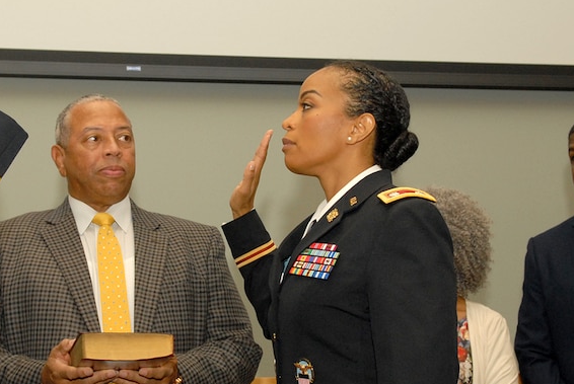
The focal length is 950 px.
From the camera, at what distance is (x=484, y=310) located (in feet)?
9.41

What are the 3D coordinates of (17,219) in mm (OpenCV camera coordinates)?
(-770, 78, 2672)

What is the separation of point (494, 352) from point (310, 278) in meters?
1.08

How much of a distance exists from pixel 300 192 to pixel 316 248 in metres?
1.62

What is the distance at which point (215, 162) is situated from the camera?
11.3 ft

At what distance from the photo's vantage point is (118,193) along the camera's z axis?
2.63 metres

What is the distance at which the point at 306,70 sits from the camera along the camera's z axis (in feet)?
11.4

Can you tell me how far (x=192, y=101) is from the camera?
3.43 metres

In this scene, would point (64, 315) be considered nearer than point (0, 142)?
No

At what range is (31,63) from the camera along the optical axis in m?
3.20

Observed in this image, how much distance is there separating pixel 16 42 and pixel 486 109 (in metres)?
1.80

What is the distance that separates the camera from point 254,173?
2.43 meters

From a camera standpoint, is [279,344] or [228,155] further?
[228,155]

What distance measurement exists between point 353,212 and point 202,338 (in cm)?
85

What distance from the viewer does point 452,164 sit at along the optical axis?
374 centimetres

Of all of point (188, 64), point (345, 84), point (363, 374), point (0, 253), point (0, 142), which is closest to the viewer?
point (0, 142)

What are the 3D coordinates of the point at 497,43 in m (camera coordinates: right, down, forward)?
(0.81, -0.57, 3.77)

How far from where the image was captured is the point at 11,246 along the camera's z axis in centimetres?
256

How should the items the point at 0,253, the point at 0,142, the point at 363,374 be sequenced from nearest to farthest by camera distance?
the point at 0,142 → the point at 363,374 → the point at 0,253

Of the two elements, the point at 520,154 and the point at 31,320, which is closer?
the point at 31,320

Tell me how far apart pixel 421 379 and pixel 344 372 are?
17 cm

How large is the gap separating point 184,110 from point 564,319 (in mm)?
1470

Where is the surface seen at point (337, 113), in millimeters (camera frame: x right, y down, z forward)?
(106, -167, 2066)
